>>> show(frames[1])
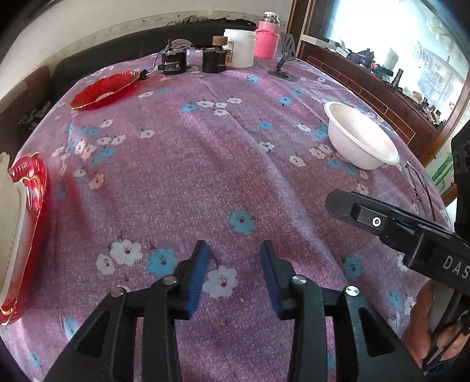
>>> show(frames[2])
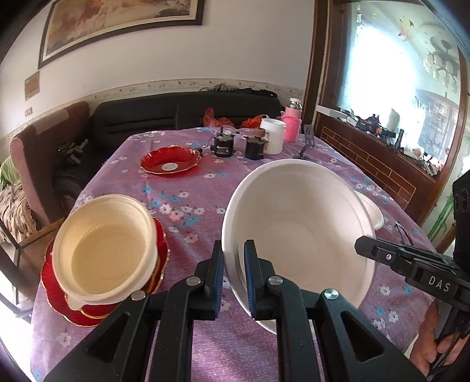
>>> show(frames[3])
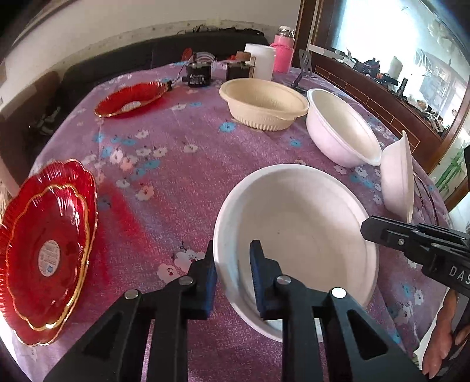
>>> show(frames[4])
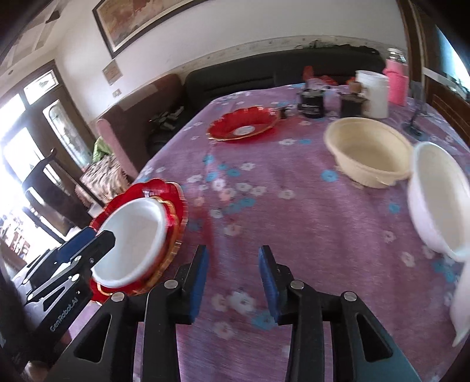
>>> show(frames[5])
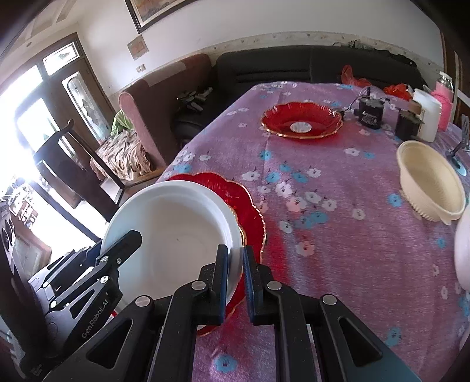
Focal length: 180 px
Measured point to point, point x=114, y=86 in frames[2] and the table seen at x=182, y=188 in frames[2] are 1686 mm apart.
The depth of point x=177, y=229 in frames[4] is 190 mm.
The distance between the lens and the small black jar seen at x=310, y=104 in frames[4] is 327 mm.
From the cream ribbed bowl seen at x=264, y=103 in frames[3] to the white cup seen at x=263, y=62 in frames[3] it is 174 mm.
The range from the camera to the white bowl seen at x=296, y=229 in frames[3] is 150 mm.
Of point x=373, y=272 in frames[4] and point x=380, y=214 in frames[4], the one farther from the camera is point x=380, y=214 in frames[4].
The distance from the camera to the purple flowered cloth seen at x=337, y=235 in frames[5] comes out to 176 mm.
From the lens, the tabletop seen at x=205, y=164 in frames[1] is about 173 mm away.
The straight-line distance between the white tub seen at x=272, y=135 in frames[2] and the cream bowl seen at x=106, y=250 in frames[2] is 532 mm.
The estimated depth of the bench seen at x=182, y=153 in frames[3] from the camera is 216 mm.
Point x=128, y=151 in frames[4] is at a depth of 1131 mm.
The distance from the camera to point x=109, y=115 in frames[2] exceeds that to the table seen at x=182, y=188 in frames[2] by 797 mm.
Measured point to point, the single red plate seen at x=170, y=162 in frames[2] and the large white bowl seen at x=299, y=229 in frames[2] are 415 mm apart.
